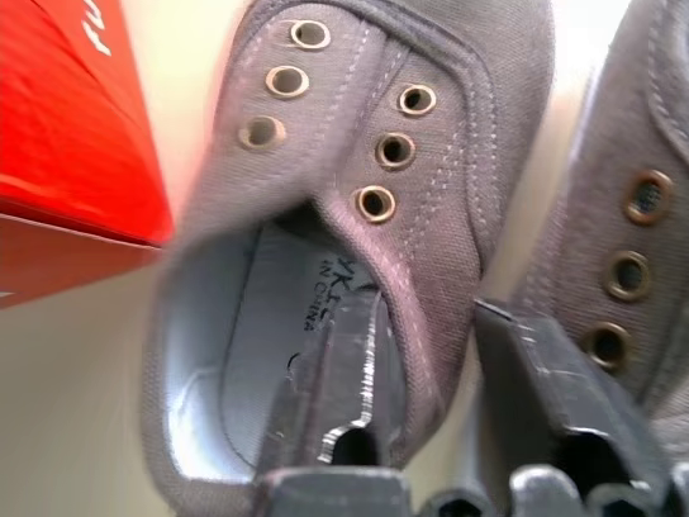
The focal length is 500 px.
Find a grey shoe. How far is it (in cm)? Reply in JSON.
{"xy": [378, 110], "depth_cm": 10.7}
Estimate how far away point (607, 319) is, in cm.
9.8
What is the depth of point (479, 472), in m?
0.099
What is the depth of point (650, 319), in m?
0.094
